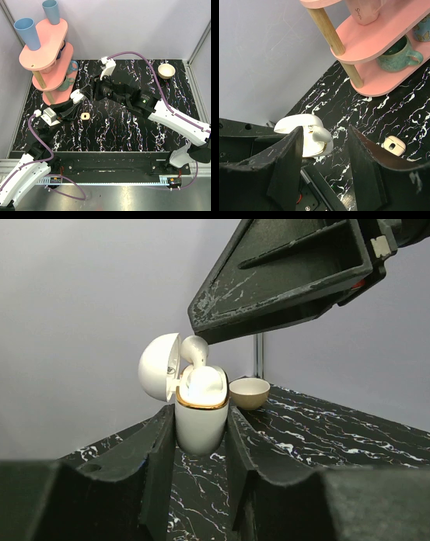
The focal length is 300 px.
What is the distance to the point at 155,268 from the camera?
742 millimetres

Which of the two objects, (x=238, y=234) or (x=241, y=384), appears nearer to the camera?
(x=238, y=234)

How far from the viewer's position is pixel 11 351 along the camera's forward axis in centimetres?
57.3

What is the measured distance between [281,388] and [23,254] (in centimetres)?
76.9

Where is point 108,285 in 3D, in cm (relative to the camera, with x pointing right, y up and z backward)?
(-24.1, 21.5, -67.1)

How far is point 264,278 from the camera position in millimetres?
140

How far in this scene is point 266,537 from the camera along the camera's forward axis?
62mm

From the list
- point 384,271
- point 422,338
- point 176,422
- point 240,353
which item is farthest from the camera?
point 240,353

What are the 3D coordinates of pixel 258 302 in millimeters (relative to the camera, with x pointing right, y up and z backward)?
(20, 36, -139)

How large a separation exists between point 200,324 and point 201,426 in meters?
0.048

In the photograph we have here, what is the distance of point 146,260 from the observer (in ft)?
2.356

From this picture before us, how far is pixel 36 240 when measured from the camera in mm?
551

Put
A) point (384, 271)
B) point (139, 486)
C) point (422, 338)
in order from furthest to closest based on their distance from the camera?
point (422, 338), point (384, 271), point (139, 486)

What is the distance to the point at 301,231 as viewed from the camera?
14.0 cm

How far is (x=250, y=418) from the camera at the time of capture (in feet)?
2.683

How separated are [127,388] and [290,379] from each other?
1.789 feet

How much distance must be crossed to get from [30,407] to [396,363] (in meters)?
0.865

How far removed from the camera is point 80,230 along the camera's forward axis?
0.600 m

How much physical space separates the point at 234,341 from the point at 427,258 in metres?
0.549

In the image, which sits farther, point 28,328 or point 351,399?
point 351,399

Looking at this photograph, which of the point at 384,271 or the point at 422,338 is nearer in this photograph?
the point at 384,271

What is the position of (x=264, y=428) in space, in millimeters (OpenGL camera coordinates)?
(121, -122, -762)
